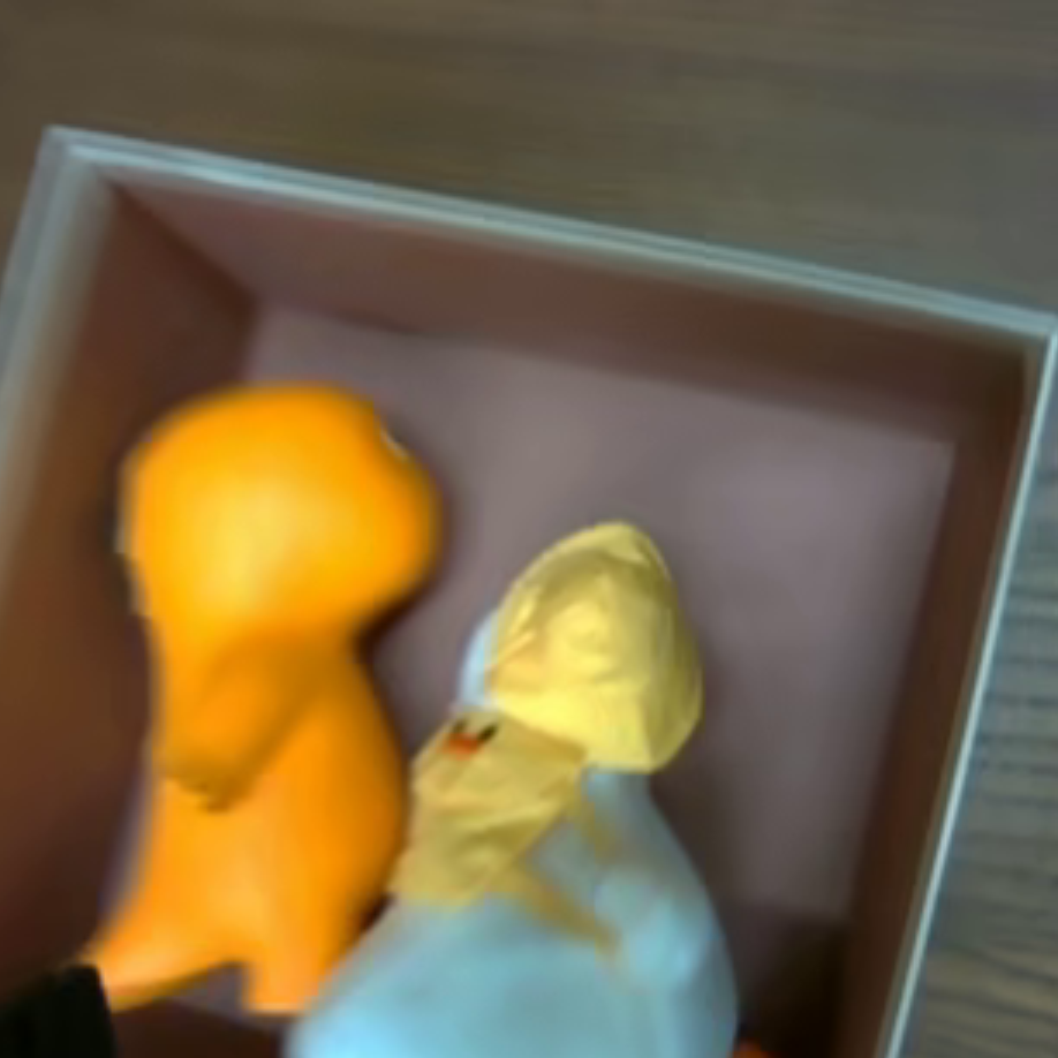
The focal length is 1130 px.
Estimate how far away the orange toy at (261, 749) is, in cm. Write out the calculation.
Actual span ≈ 12.3 cm
Edges: (245, 962), (290, 390)
Span in the image = √((290 - 245)² + (962 - 390)²) = 574 px
Distance = focal length × actual span / span in the image = 1130 × 12.3 / 574 = 24.2 cm
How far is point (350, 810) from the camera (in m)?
0.24
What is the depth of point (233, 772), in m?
0.22
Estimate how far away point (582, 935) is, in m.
0.21
